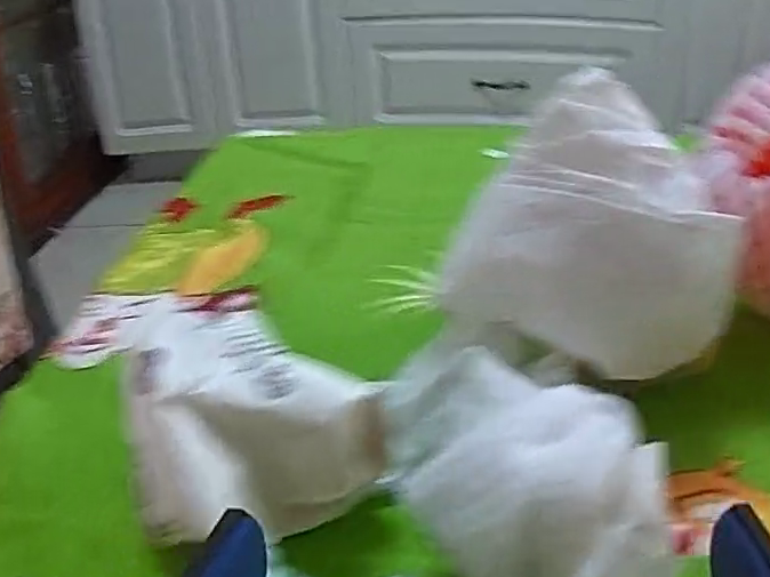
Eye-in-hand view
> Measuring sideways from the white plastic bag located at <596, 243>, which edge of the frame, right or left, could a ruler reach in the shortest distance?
Right
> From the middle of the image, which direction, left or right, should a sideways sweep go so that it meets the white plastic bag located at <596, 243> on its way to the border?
Right
